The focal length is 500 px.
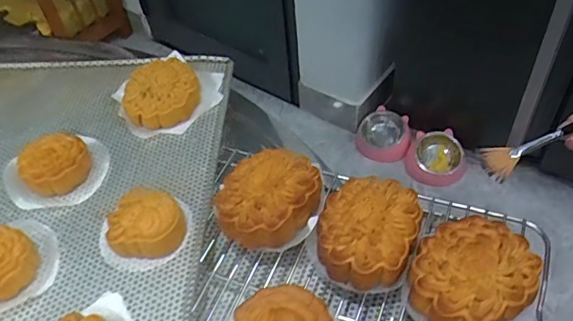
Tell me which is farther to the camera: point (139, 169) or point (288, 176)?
point (139, 169)

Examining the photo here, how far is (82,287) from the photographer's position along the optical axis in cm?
39.7

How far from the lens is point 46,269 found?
0.410m

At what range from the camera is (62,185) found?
45.7cm

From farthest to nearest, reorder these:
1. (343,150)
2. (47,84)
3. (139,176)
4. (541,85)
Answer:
(343,150) → (541,85) → (47,84) → (139,176)

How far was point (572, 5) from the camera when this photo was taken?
869 millimetres

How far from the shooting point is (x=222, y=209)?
15.87 inches

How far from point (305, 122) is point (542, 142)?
1.204 metres

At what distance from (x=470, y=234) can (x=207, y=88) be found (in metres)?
0.321

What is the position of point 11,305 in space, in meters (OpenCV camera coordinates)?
(-0.213, 0.113, 0.390)

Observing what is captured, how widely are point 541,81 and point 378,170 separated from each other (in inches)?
20.45

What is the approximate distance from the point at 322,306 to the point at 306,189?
0.102 m

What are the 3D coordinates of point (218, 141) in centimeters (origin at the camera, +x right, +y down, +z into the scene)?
(-6.7, -1.9, 50.2)

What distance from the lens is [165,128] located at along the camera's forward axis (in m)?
0.509

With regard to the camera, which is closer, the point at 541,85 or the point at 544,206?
the point at 541,85

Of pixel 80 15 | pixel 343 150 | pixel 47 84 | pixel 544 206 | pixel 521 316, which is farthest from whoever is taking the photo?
pixel 80 15

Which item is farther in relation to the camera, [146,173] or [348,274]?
[146,173]

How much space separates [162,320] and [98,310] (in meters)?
0.050

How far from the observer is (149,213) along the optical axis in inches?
15.59

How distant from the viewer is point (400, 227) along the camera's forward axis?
369 millimetres

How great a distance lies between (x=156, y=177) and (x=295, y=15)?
1364mm

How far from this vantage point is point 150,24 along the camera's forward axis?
213.9cm

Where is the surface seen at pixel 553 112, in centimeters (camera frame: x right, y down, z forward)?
(60.3, -10.9, 113.8)
